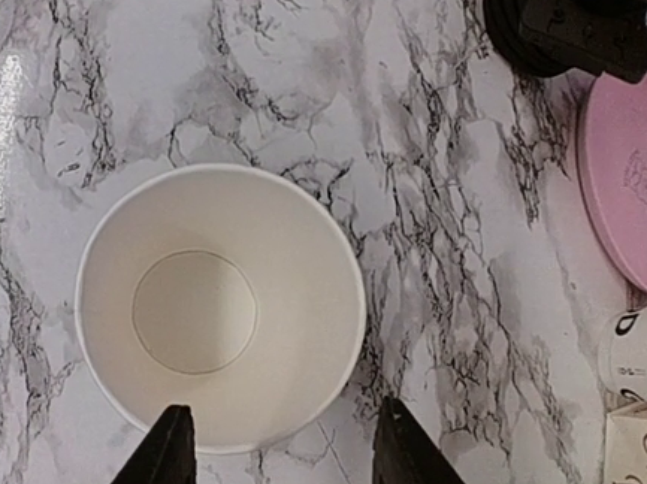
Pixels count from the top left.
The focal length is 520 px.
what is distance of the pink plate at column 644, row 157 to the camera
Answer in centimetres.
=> About 35.7 cm.
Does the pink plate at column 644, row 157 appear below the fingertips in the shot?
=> No.
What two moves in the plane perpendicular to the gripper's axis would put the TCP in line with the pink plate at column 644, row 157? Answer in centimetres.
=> You'd move 30.6 cm to the right and 6.0 cm down.
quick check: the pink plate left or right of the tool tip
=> Right, as far as I can tell.
